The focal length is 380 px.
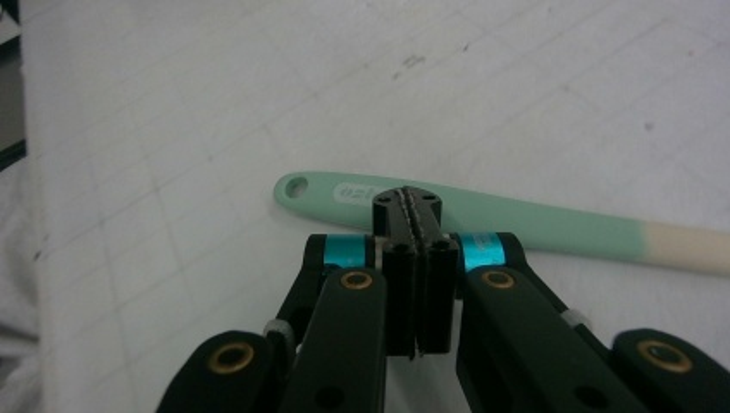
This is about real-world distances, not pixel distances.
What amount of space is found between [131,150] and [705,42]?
0.21 metres

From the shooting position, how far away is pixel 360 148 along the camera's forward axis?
0.427 feet

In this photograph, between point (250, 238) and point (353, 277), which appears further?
point (250, 238)

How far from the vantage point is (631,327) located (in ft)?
0.29

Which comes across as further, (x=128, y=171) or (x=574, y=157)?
(x=128, y=171)

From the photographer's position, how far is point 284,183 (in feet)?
0.40

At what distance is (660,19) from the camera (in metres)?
0.13

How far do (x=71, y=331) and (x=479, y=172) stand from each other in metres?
0.14

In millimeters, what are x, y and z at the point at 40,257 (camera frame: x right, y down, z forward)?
(-119, 19, 137)

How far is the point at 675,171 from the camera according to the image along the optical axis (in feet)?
0.34

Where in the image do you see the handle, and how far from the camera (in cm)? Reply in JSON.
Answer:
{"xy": [482, 210], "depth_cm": 9.5}

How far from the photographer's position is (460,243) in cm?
7.6

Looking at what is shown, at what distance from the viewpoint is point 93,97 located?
0.589 feet

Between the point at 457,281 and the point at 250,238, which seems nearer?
the point at 457,281

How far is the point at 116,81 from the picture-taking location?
18.2 centimetres

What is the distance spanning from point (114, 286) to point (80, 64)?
14.3 centimetres

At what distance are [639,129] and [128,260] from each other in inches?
6.68

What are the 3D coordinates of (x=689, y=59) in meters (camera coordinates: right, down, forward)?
(0.106, -0.048, 0.121)
